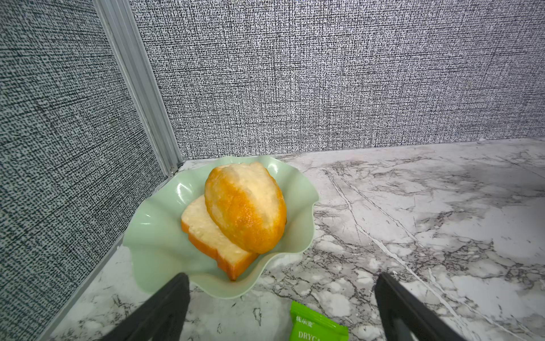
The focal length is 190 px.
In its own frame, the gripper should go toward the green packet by 1 inch to the right and 4 inches down.
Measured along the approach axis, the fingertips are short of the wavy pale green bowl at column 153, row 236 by 4 inches.
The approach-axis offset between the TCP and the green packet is 1 inch.
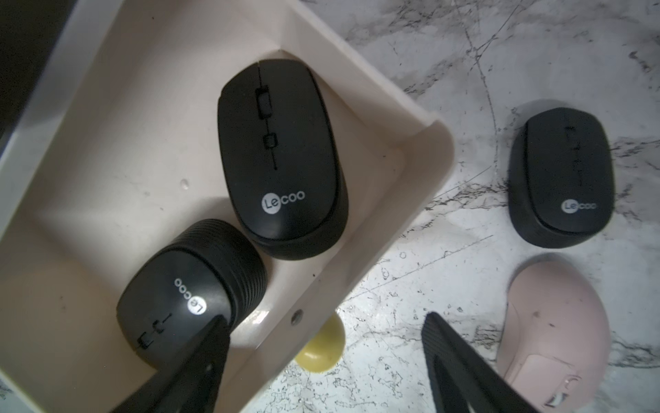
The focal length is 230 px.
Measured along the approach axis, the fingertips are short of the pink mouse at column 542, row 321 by 2 inches.
